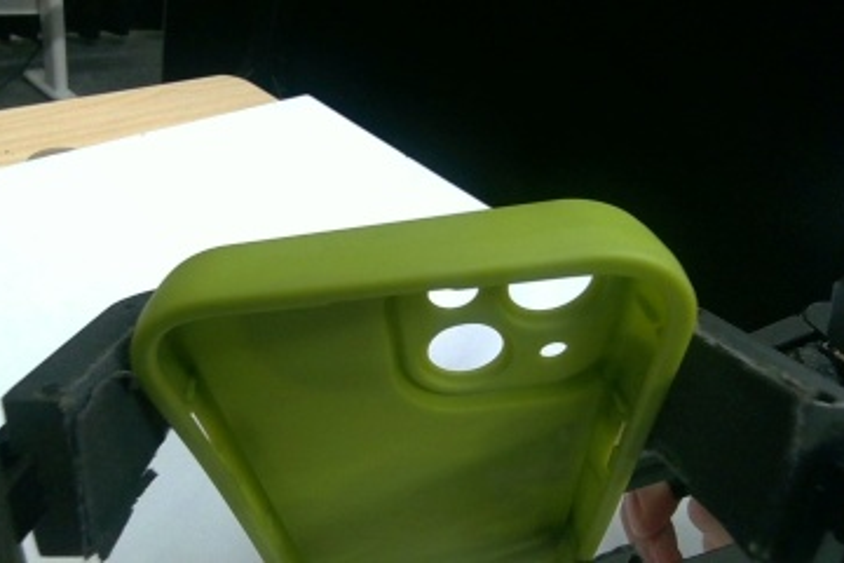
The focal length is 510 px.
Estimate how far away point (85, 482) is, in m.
0.07
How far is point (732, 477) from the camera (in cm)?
6.9
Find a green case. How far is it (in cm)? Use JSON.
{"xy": [385, 451], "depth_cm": 9.4}
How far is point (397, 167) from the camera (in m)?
0.45
